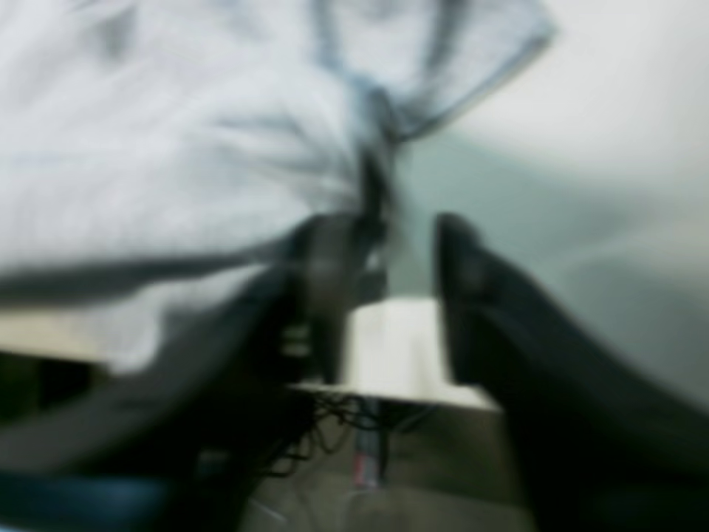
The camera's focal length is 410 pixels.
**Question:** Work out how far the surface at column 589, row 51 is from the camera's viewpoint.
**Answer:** 16.9 centimetres

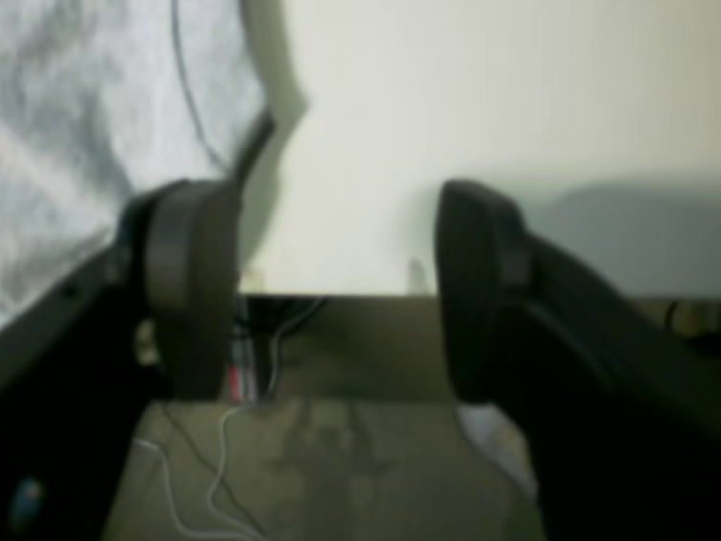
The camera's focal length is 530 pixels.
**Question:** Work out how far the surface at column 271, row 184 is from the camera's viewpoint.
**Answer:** 16.7 centimetres

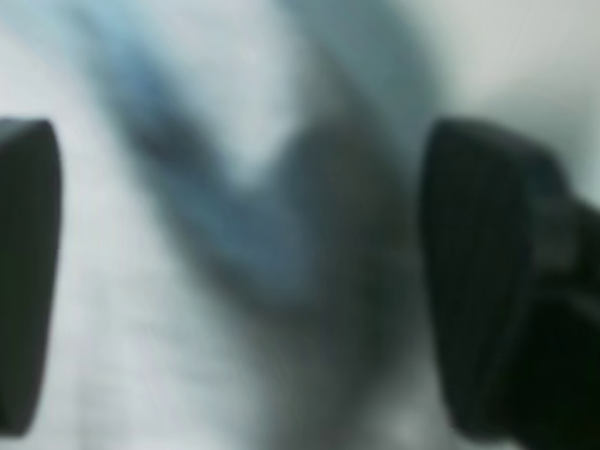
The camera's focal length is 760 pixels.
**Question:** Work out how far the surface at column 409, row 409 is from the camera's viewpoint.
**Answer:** 17.7 centimetres

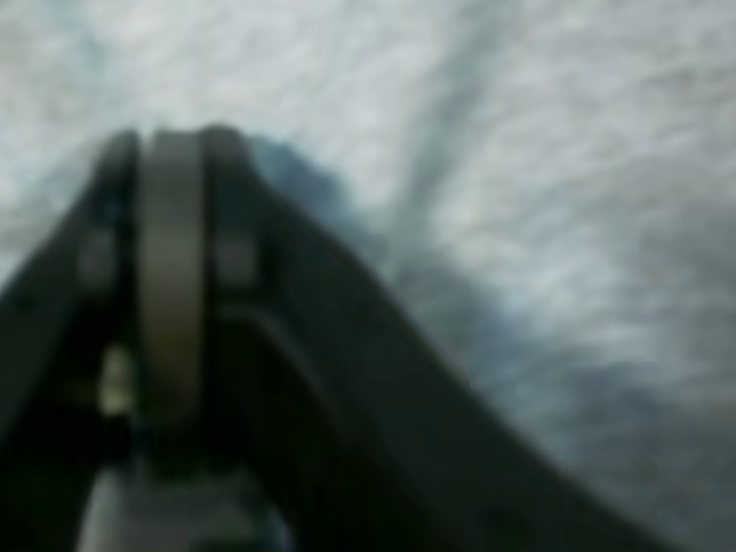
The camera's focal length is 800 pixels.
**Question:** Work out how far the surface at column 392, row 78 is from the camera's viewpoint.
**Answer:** 12.6 centimetres

